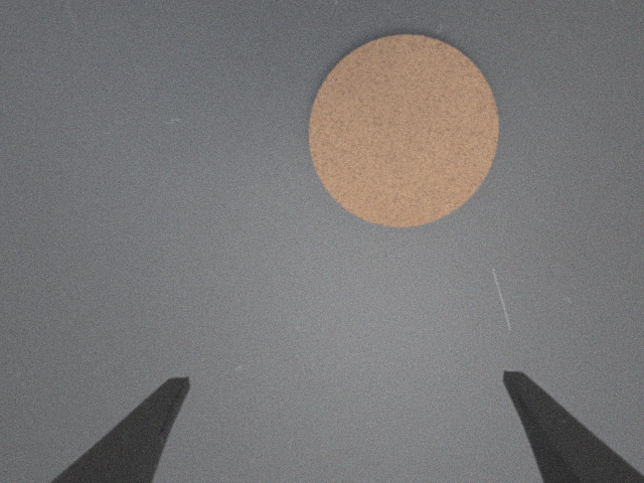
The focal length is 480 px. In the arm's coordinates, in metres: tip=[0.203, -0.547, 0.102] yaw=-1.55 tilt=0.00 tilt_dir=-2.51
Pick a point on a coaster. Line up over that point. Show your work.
Coaster: pixel (404, 131)
Spot straight below the gripper: (347, 235)
Offset right in the image ≈ 0.026 m
Offset up in the image ≈ 0.053 m
Image right, in the arm's axes = (cos(yaw), sin(yaw)) = (cos(-1.55), sin(-1.55)) = (0.021, -1.000)
Image up, in the arm's axes = (-sin(yaw), cos(yaw)) = (1.000, 0.021)
Move = offset right * image right + offset up * image up = 0.026 * (0.021, -1.000) + 0.053 * (1.000, 0.021) = (0.054, -0.025) m
Goal = tip + move = (0.203, -0.547) + (0.054, -0.025) = (0.257, -0.572) m
Length of the move = sqrt(0.054^2 + (-0.025)^2) = 0.060 m
Already lined up (within 0.02 m)? 0.060 >= 0.02, so no
